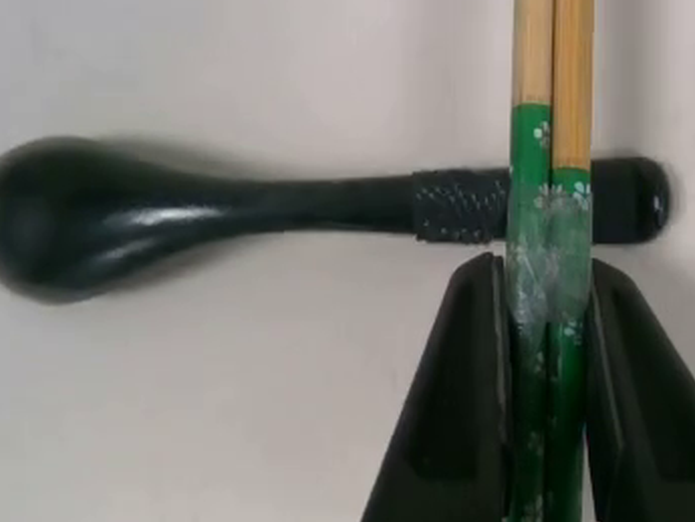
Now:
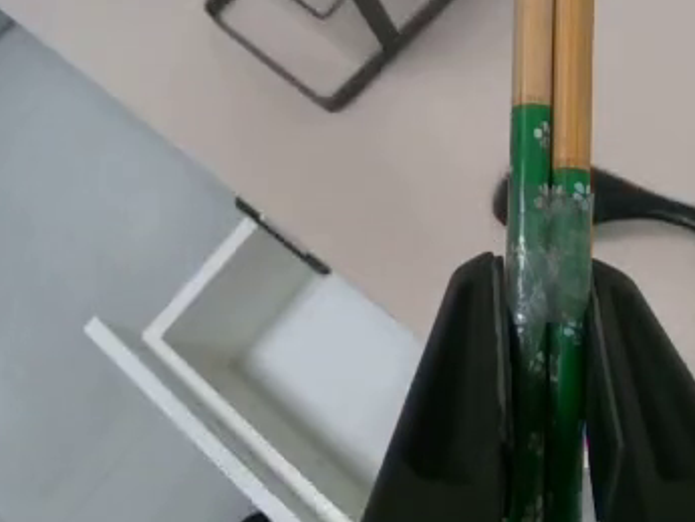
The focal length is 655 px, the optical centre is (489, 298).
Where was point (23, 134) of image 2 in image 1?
out of view
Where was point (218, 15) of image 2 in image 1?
out of view
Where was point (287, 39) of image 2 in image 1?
out of view
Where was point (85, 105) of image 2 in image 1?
out of view
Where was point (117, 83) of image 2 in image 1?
out of view
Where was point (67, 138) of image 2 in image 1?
out of view
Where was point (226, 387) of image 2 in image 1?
hidden
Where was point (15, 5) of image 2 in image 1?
out of view
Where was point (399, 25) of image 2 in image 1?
out of view
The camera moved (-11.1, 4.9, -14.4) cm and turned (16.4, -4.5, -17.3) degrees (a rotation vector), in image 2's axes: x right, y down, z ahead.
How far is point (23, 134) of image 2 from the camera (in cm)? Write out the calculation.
Same point in image 1: out of view, so can't triangulate
Estimated depth ≈ 142.2 cm
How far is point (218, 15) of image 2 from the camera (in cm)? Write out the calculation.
Same point in image 1: out of view, so can't triangulate
Estimated depth ≈ 39.2 cm
